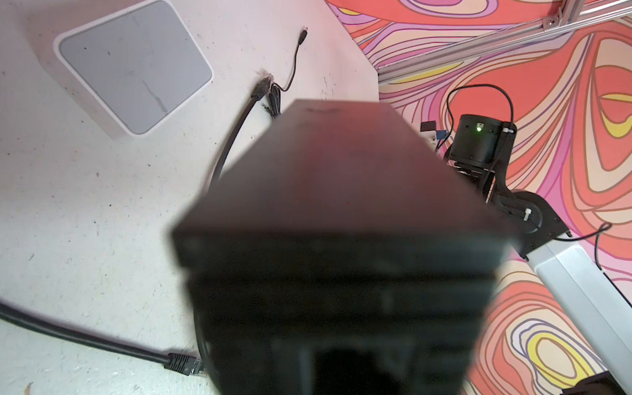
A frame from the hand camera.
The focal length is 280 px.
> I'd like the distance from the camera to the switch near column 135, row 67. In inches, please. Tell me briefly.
8.5 in from the camera.
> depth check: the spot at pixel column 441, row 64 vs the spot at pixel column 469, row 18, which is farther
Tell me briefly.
Farther: the spot at pixel column 441, row 64
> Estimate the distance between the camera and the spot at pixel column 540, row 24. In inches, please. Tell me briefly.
24.3 in, roughly.
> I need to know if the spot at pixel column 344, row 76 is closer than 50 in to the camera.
yes
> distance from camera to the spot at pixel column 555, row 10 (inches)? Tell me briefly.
Looks like 23.2 in.
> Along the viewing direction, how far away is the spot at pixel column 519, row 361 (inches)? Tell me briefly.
Maybe 23.9 in.
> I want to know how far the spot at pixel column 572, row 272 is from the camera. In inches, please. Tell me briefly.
It's roughly 11.7 in from the lens.
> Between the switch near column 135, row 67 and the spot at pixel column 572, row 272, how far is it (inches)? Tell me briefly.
approx 18.2 in
